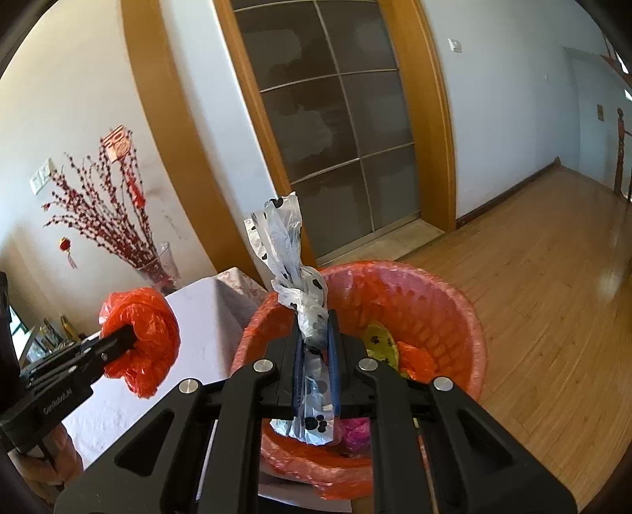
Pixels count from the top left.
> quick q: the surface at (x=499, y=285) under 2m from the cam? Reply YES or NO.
YES
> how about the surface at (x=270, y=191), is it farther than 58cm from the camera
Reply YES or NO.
YES
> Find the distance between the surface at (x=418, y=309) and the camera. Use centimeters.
31.6
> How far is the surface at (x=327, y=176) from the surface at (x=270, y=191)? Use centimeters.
47.5
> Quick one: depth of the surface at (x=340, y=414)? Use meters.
0.063
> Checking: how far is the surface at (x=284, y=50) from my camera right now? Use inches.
34.1
